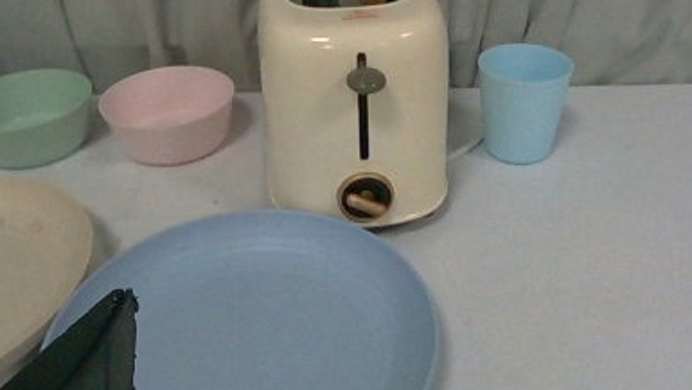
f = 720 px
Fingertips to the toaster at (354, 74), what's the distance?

approx 0.36 m

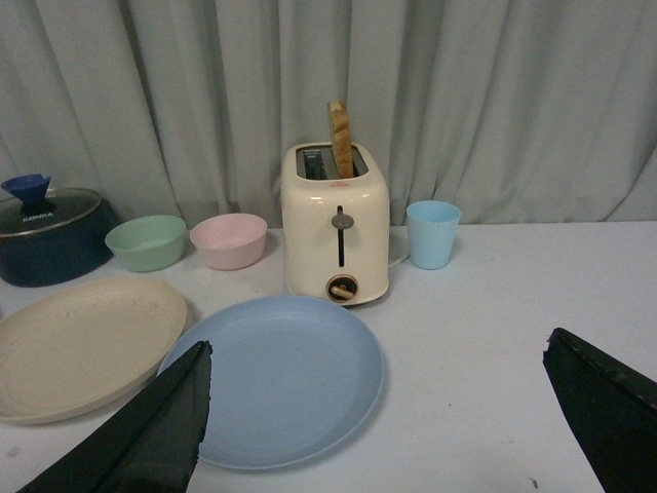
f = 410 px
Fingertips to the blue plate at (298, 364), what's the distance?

approx 0.36 m

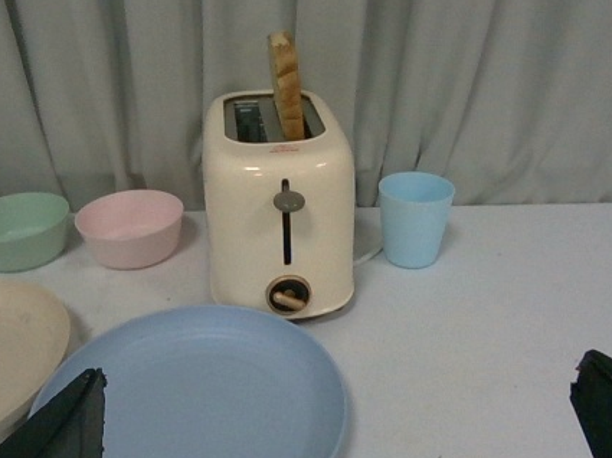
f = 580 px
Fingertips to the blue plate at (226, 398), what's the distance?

approx 0.36 m

